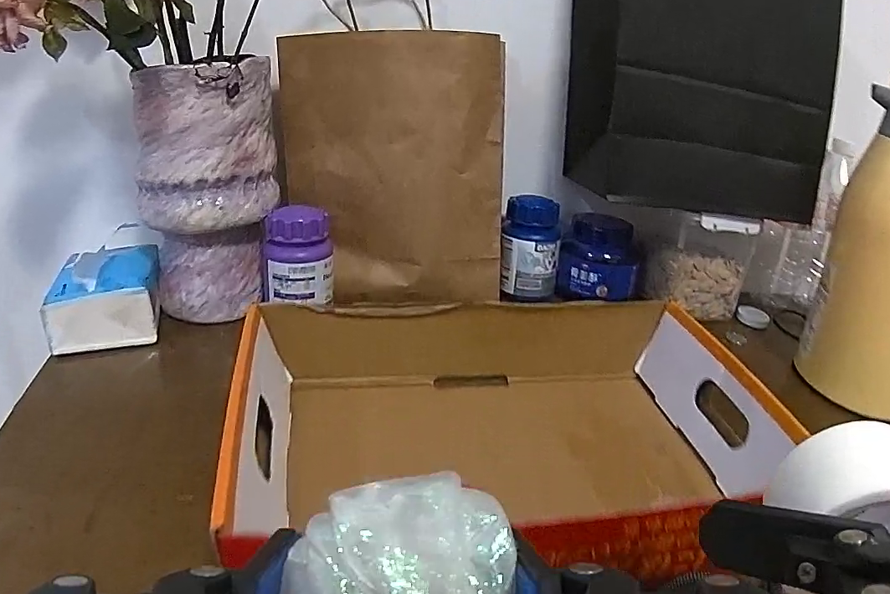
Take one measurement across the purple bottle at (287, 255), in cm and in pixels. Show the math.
Physical size: about 6.1 cm
Opposite edges: (263, 255), (332, 255)
Size in pixels = 332 - 263 = 69 px
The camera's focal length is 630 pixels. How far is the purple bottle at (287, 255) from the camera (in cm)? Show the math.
Depth = focal length * physical size / size in pixels = 630 * 6.1 / 69 = 55.7 cm
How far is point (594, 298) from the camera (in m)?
0.61
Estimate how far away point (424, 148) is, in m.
0.53
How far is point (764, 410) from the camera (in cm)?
35.1
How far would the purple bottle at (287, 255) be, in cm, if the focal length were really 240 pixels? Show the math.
Depth = focal length * physical size / size in pixels = 240 * 6.1 / 69 = 21.2 cm
